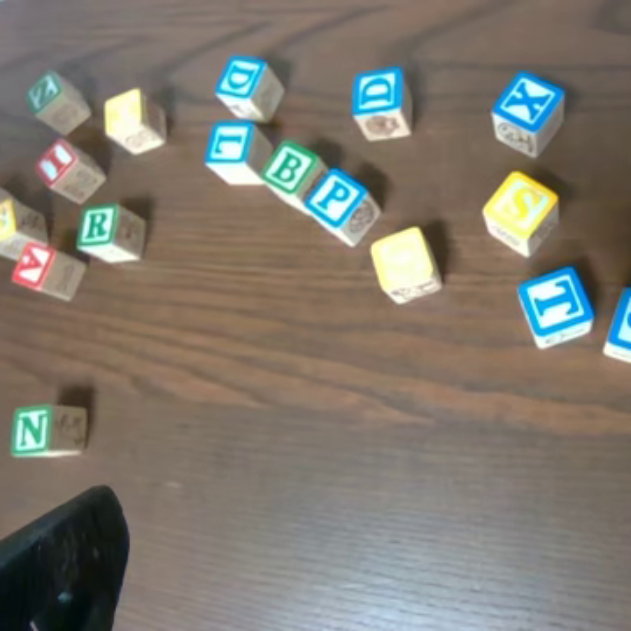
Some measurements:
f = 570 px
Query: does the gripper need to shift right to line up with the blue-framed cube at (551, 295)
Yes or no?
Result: yes
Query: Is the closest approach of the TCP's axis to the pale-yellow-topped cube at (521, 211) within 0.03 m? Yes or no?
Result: no
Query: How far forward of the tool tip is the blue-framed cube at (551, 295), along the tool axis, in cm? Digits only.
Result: 19.4
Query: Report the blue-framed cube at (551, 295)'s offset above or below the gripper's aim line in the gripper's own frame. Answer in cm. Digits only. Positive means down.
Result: 4.0
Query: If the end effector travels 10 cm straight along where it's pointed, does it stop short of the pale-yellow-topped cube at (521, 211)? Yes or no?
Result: yes
